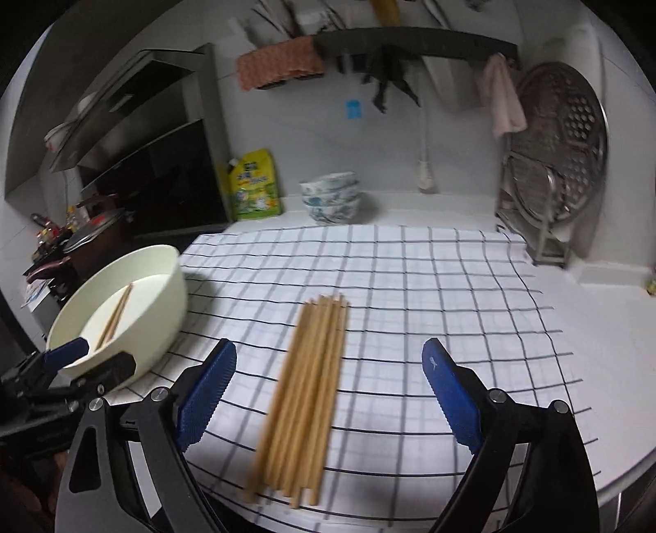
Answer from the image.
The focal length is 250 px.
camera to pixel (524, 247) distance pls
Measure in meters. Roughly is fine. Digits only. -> 0.33
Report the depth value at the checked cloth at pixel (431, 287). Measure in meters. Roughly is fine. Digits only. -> 0.32
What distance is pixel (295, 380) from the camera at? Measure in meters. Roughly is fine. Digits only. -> 0.23
